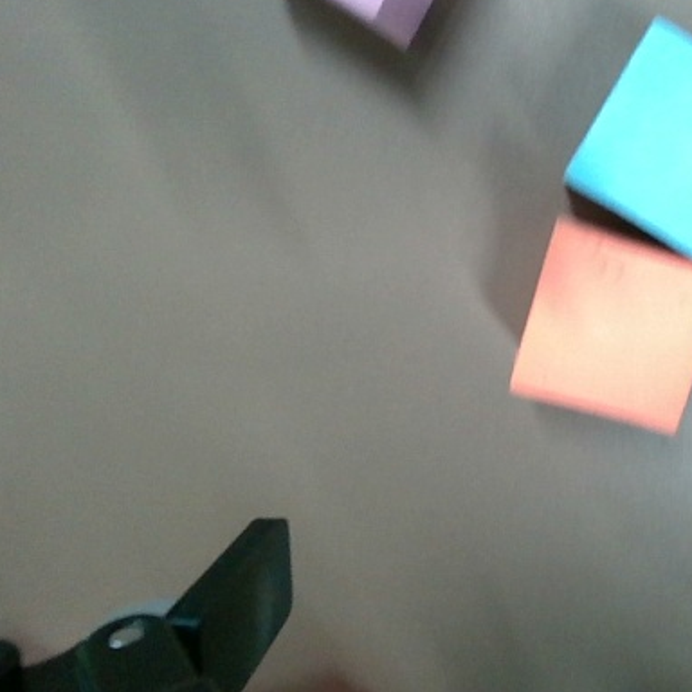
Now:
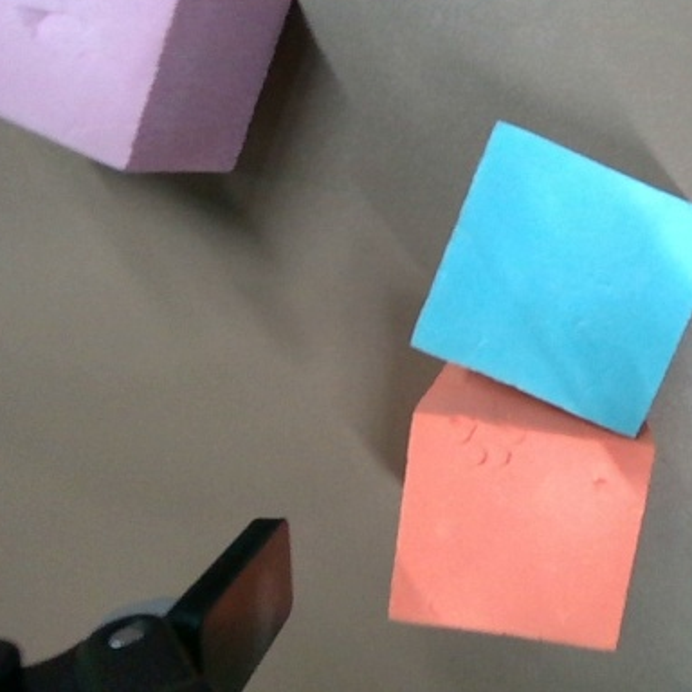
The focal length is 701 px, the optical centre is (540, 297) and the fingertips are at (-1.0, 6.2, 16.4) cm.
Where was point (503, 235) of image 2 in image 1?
[647, 102]
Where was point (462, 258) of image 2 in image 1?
[616, 114]
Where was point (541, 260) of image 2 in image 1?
[671, 125]
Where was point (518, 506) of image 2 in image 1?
[622, 310]
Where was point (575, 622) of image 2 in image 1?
[650, 406]
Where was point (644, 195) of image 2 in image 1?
out of view
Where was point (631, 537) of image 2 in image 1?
out of view
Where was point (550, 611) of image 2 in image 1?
[633, 395]
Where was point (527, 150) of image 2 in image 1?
[673, 43]
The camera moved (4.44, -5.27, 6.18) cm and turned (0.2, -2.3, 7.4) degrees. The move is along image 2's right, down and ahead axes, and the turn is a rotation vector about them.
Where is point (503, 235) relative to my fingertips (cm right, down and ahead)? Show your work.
In image 1: (647, 102)
Lens distortion: small
Without the rotation = (647, 102) rotated by (-0.2, 2.3, -7.4) degrees = (650, 89)
Shift in x = 650 - 503 = 147 px
Pixels from centre = 650 - 540 = 110 px
Depth = (focal length · move right - pixels from centre · move ahead) / shift = (701 · 4.44 - 110 · 6.18) / 147 = (3112.44 - 679.8) / 147 = 2432.64 / 147 = 16.5 cm
Right of the camera = (x - centre x) · depth / focal length = (503 - 540) · 16.5 / 701 = -0.9 cm
Down from the camera = (y - centre y) · depth / focal length = (235 - 297) · 16.5 / 701 = -1.5 cm
Offset = (right, down, depth) - fingertips = (-0.9, -1.5, 16.5) - (-1.0, 6.2, 16.4) = (0.1, -7.7, 0.1) cm
Would closing now pinch that exact spot? no
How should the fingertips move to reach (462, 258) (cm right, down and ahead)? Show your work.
In image 1: (616, 114)
Lens distortion: small
Without the rotation = (616, 114) rotated by (-0.2, 2.3, -7.4) degrees = (620, 106)
Shift in x = 620 - 462 = 158 px
Pixels from centre = 620 - 540 = 80 px
Depth = (focal length · move right - pixels from centre · move ahead) / shift = (701 · 4.44 - 80 · 6.18) / 158 = (3112.44 - 494.4) / 158 = 2618.04 / 158 = 16.6 cm
Right of the camera = (x - centre x) · depth / focal length = (462 - 540) · 16.6 / 701 = -1.8 cm
Down from the camera = (y - centre y) · depth / focal length = (258 - 297) · 16.6 / 701 = -0.9 cm
Offset = (right, down, depth) - fingertips = (-1.8, -0.9, 16.6) - (-1.0, 6.2, 16.4) = (-0.8, -7.1, 0.2) cm
Would closing now pinch that exact spot? no
